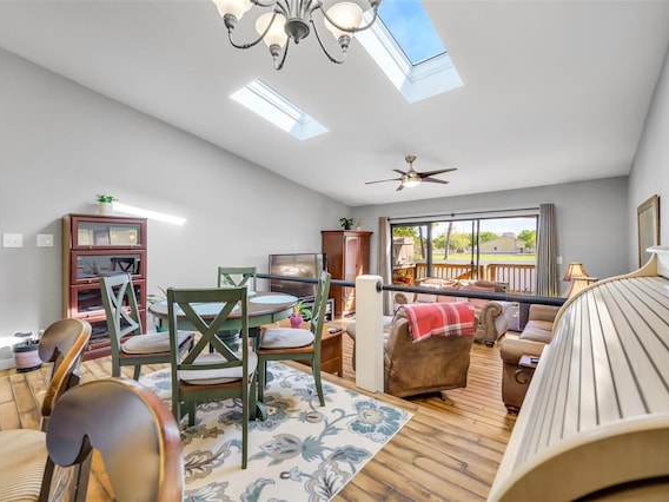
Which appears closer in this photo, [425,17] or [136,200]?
[425,17]

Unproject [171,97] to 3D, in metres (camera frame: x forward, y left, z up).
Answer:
(3.45, 1.86, 1.74)

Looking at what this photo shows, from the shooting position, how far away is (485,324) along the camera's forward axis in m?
4.72

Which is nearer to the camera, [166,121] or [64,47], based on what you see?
[64,47]

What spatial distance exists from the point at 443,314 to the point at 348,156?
280cm

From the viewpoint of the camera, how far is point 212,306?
215 cm

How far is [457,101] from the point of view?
10.0 feet

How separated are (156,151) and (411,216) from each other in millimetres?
4890

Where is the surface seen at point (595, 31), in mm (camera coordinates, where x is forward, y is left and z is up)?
(2125, -1677, 1420)

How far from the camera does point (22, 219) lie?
296 centimetres

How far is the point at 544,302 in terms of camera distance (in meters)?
1.89

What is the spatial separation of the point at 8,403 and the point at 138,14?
3.10 m

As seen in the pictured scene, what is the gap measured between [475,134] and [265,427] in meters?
3.56

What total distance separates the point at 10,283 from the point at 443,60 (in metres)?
4.62

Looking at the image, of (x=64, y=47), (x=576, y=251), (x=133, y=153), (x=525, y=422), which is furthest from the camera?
(x=576, y=251)

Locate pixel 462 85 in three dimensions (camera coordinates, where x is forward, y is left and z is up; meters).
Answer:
(2.82, -1.11, 1.45)

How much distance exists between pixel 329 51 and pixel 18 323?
12.9 ft

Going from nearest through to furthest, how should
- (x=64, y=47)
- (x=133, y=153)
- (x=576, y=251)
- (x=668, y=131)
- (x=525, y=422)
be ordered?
(x=525, y=422), (x=668, y=131), (x=64, y=47), (x=133, y=153), (x=576, y=251)

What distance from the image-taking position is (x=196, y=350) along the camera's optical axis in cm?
160

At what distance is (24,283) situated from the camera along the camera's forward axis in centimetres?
297

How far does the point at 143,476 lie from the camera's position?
14.6 inches

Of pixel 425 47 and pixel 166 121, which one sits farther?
pixel 166 121

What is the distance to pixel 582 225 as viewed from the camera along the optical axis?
5.11 meters
